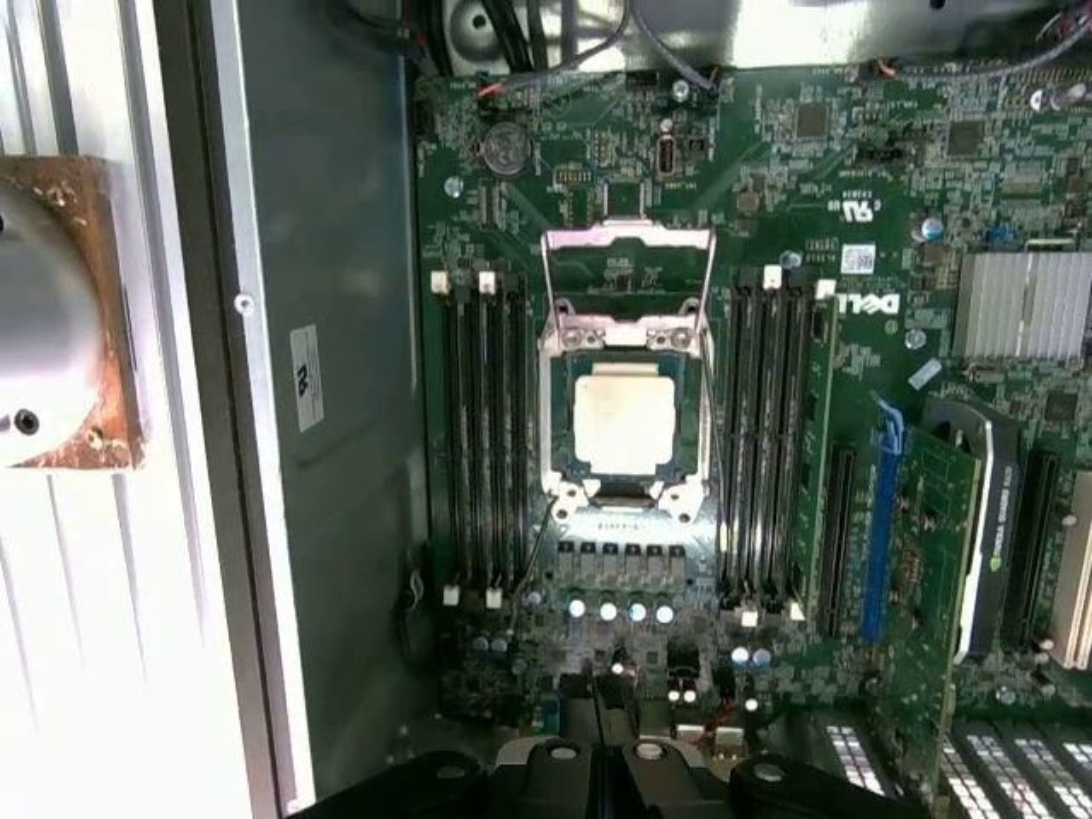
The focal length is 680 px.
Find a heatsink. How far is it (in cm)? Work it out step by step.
Position in the image: (1021, 299)
Edge pixels: (1022, 253), (1022, 359)
Size in the image = 359 - 253 = 106 px
Actual size ≈ 4.2 cm
Distance = focal length × actual size / size in the image = 680 × 4.2 / 106 = 26.9 cm
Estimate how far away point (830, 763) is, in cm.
29.0
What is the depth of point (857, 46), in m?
0.27
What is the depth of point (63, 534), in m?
0.38
